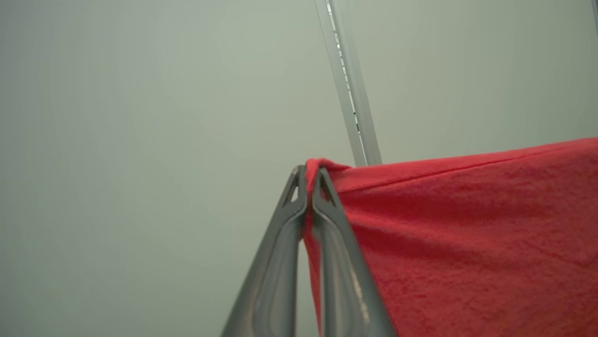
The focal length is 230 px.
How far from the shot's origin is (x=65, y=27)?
0.428m

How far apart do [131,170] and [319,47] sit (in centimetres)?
49.4

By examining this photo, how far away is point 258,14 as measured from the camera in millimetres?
495

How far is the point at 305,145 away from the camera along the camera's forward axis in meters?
0.534

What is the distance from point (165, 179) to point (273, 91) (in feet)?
0.997

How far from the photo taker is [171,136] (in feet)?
1.593

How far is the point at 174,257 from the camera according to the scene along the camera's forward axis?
1.650 feet

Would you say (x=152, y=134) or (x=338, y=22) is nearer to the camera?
(x=152, y=134)

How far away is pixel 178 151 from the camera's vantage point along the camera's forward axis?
490 mm

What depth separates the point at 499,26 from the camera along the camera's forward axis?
57.2cm

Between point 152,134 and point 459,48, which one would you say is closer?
point 152,134

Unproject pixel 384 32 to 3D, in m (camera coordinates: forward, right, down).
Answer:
(0.542, 0.205, -0.306)

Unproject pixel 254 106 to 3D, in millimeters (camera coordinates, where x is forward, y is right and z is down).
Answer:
(510, -99, -120)

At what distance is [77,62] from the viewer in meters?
0.439

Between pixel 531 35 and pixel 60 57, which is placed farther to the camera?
pixel 531 35

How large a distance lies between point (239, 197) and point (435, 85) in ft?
1.847

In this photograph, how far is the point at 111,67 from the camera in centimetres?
45.2

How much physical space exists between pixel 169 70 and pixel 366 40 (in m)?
0.450

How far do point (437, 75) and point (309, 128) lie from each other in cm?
36.2

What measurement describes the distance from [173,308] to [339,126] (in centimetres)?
57.7

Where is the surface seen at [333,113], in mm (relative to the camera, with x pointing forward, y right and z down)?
(541, 81, -111)
